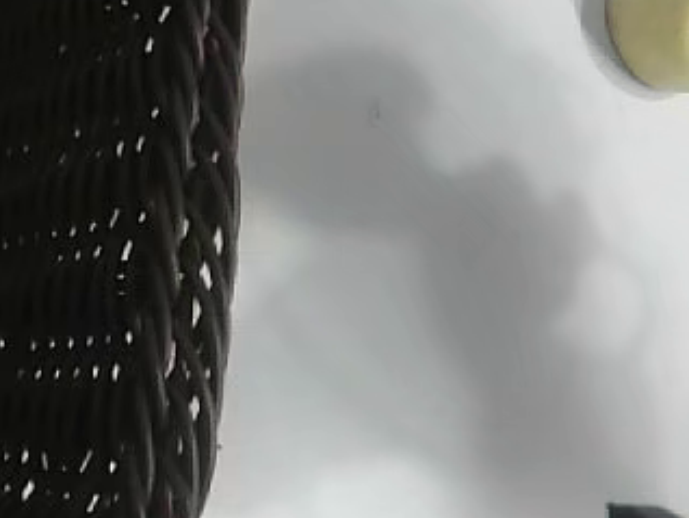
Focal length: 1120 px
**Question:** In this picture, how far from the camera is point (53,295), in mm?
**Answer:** Approximately 211 millimeters.

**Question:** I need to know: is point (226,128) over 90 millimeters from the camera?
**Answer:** yep

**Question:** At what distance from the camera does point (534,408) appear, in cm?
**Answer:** 39.4 centimeters.

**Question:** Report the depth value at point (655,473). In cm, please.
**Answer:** Maybe 42.2 centimeters.

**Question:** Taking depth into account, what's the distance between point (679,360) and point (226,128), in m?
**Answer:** 0.280 meters or so.

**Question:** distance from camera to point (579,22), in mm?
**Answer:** It's roughly 410 millimeters from the lens.

